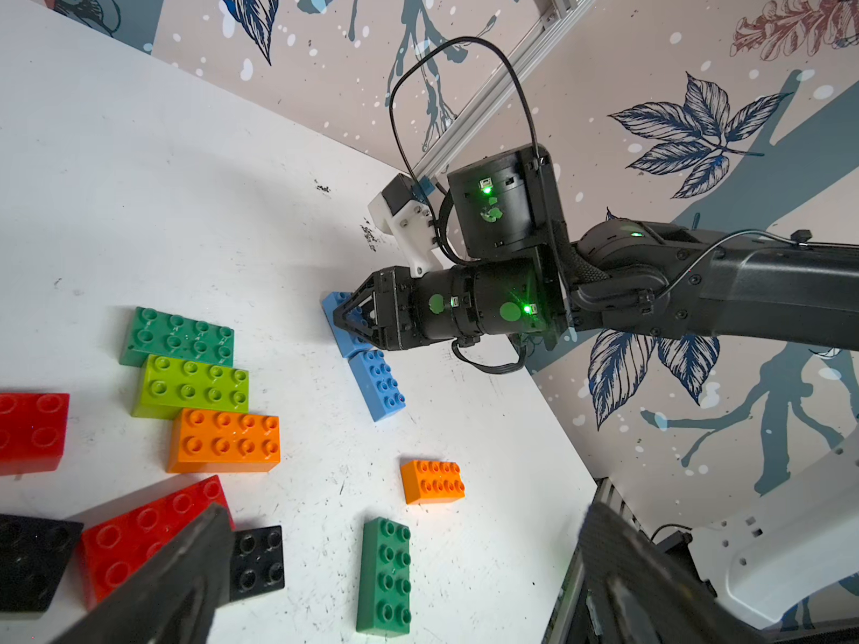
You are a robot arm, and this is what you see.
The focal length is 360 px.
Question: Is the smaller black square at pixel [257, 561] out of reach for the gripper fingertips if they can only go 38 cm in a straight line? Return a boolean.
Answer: False

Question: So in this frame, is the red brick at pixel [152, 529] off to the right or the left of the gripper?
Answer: left

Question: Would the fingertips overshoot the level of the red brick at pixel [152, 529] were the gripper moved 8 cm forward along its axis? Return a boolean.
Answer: True

